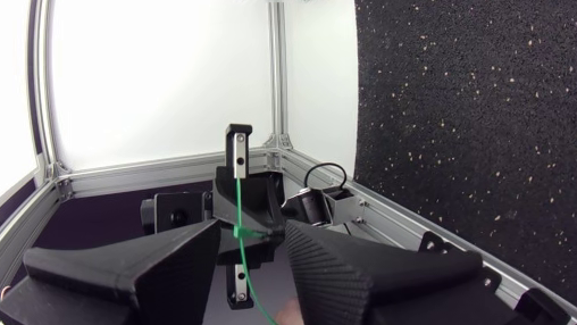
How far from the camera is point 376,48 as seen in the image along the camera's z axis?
42.9 cm

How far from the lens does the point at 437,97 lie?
340mm

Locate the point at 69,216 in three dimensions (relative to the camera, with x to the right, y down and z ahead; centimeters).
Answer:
(-248.5, 65.3, 213.8)

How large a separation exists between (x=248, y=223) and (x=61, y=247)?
259.8 centimetres

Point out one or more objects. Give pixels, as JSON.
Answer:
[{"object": "tie", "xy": [239, 231]}]

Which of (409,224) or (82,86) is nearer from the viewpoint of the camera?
(409,224)

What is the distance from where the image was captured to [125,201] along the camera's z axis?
2430 millimetres

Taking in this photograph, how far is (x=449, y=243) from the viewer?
31.9 cm

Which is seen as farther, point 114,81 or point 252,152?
point 252,152

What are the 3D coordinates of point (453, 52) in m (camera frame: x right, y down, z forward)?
(0.245, -0.154, 0.294)

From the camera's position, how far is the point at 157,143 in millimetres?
701

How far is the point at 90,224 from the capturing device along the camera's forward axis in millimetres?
2061

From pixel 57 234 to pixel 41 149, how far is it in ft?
7.177

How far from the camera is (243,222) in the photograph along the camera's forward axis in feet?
0.482

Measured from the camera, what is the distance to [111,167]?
63.1 cm

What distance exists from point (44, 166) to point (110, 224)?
2062mm

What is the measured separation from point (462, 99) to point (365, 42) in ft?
0.753

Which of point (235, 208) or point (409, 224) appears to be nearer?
point (235, 208)
